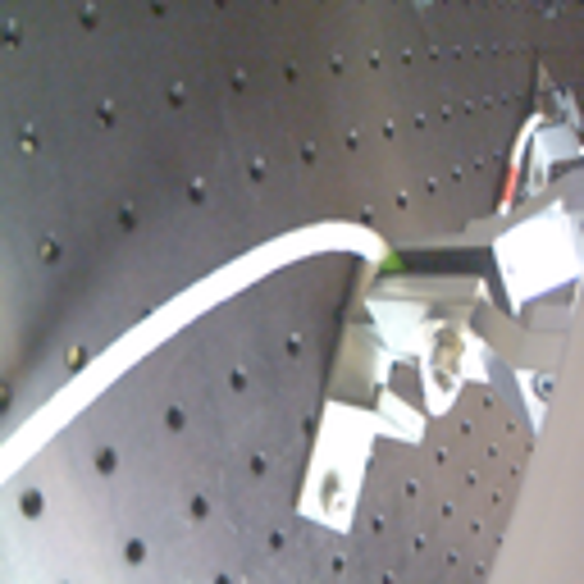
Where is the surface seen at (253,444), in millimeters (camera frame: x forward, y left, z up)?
(175, 13, -41)

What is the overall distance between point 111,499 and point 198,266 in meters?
0.065

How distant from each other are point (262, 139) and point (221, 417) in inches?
3.11

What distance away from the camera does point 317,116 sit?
0.197m

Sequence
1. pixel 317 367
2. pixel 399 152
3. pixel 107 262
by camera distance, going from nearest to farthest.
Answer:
pixel 107 262
pixel 317 367
pixel 399 152

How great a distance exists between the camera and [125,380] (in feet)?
0.486

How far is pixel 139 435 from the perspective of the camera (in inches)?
5.90

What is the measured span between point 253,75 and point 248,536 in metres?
0.131

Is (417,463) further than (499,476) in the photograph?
No

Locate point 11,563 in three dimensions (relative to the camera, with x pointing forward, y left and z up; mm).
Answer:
(124, 84, -61)

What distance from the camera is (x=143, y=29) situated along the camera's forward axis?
0.153 metres

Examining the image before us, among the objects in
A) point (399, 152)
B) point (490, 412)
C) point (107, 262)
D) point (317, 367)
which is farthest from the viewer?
point (490, 412)

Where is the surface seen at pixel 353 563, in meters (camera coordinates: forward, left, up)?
(0.206, -0.029, -0.091)

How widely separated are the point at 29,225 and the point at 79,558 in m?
0.079

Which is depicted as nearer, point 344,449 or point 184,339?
point 184,339

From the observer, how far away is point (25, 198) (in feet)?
0.427

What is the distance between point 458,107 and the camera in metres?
0.261

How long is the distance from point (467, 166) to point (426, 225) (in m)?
0.052

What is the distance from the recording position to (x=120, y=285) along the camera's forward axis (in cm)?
14.7

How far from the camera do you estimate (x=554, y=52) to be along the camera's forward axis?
0.361 m

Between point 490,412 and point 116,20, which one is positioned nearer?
point 116,20

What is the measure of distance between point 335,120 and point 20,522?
16.6 cm

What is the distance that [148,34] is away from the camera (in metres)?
0.154
